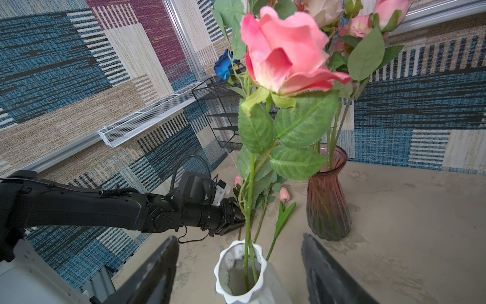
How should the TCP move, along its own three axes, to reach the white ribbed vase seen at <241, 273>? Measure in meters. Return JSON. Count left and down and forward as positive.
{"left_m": -0.001, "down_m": 0.168, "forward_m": 0.083}

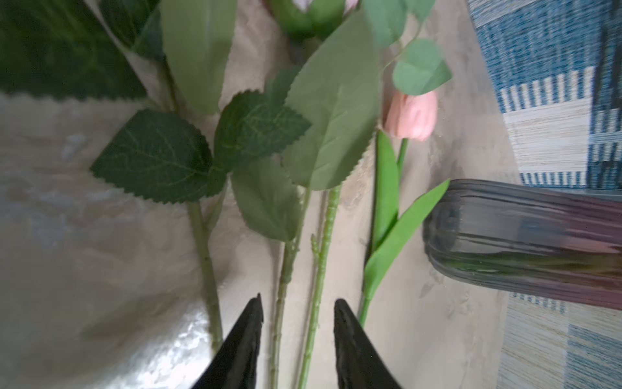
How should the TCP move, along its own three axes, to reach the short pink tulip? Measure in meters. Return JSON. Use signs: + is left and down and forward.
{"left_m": -0.078, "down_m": -0.062, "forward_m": 0.095}

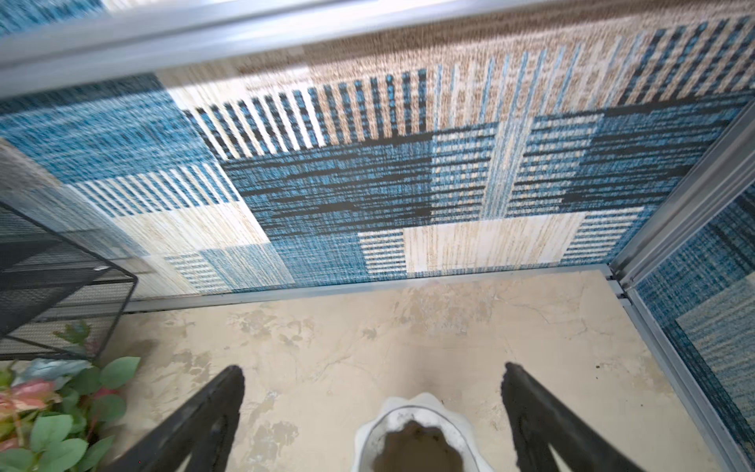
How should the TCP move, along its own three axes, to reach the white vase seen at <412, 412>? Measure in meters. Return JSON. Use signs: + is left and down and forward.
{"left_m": -0.021, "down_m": 0.061, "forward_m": 0.028}

